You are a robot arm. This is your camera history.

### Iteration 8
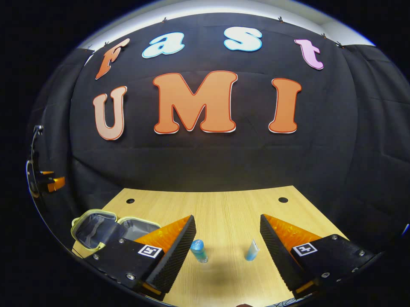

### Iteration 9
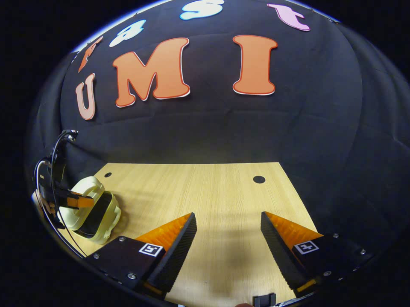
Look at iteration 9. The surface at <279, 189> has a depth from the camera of 48 cm.
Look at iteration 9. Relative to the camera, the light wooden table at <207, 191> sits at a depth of 53 cm.
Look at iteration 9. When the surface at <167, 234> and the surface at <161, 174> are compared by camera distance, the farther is the surface at <161, 174>.
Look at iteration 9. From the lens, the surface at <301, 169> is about 59 cm away.
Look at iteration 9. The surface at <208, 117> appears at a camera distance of 51 cm.
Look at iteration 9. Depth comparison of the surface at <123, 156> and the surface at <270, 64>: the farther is the surface at <123, 156>.
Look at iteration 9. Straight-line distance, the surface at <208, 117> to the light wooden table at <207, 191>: 33 cm.
